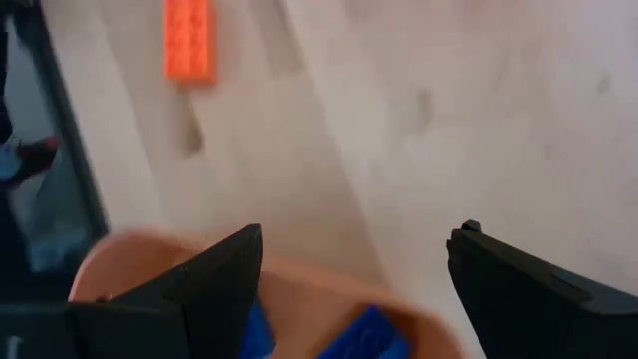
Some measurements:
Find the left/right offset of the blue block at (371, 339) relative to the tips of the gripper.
Right by 2.2 centimetres.
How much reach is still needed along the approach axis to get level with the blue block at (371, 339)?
6.3 centimetres.
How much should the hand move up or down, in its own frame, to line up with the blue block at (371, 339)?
Down by 11.4 centimetres.
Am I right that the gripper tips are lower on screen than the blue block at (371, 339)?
No.
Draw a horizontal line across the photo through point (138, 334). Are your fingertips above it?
Yes.
